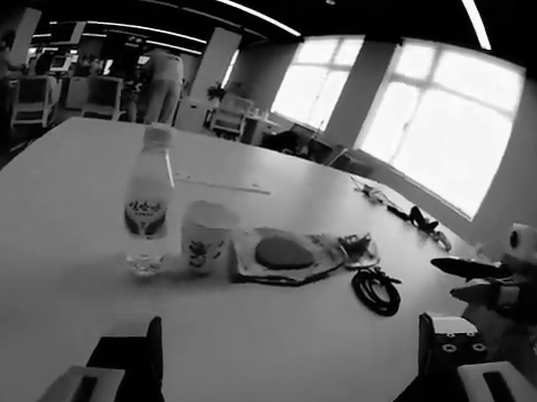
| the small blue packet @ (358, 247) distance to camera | 49 cm |
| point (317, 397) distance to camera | 18 cm |
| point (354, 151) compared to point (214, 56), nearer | point (354, 151) |
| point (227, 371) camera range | 18 cm |
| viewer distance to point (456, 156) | 181 cm |
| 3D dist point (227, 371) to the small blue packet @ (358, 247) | 40 cm |
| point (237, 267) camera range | 32 cm |
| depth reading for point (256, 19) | 399 cm |
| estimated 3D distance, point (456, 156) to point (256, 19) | 455 cm |
